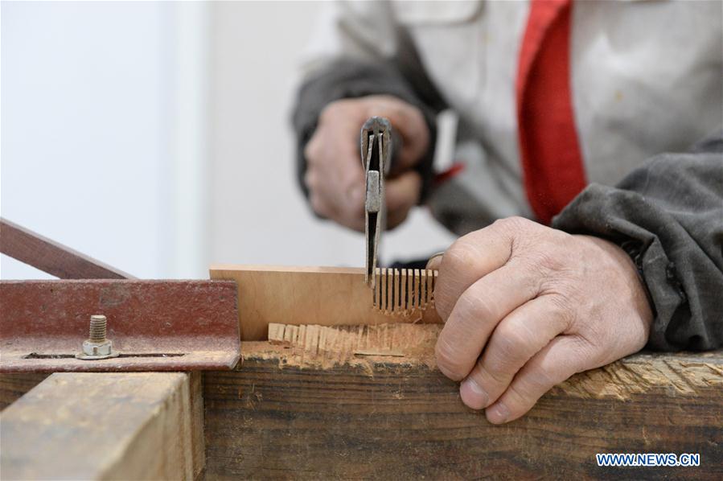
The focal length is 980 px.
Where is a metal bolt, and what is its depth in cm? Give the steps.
Position in the image: (97, 341)
Edge pixels: (95, 359), (100, 315)
Span in the image = √((100 − 95)² + (359 − 315)²) = 44 px
Physical span ≈ 2.3 cm
Distance = focal length × physical span / span in the image = 980 × 2.3 / 44 = 51.2 cm
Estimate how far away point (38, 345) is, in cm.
52.9
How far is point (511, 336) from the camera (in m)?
0.503
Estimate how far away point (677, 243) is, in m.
0.548
